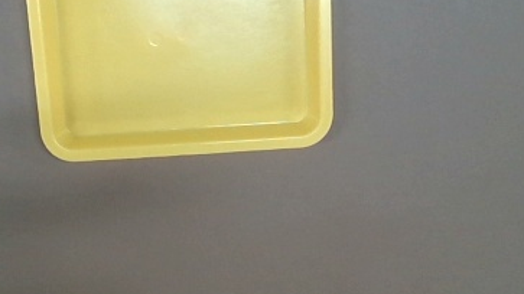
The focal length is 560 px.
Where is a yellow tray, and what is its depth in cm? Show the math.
Location: (182, 36)
Opposite edges: (33, 44), (329, 25)
Span in the image = √((329 − 33)² + (44 − 25)²) = 297 px
Real span ≈ 33.0 cm
Distance from the camera = focal length × real span ÷ span in the image = 560 × 33.0 ÷ 297 = 62.2 cm
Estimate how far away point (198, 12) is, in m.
0.638
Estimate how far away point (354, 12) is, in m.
0.636
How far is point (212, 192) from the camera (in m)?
0.673
